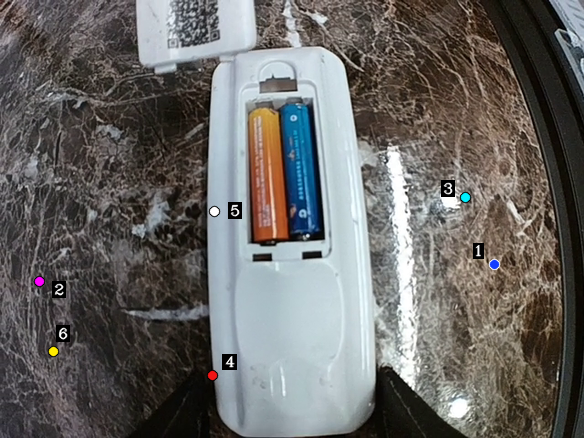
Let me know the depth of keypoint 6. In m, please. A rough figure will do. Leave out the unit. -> 0.10
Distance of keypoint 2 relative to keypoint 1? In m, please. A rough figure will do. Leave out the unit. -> 0.19
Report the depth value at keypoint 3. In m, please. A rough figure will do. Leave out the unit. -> 0.11
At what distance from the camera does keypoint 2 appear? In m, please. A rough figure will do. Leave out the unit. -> 0.11
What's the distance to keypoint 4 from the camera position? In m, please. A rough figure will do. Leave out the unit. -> 0.09
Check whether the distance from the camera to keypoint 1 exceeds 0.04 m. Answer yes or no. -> yes
